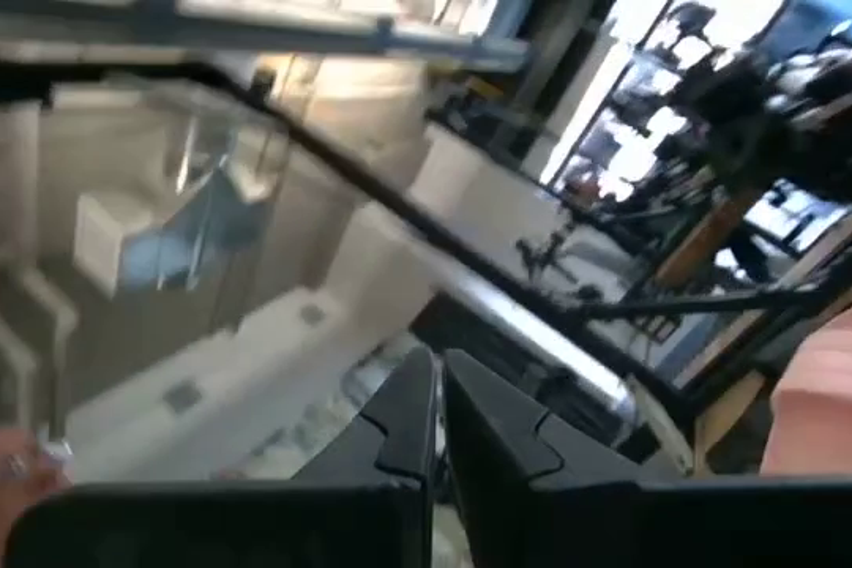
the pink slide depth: 37.2 cm.
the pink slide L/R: Right.
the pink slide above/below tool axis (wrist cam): 15.6 cm down.
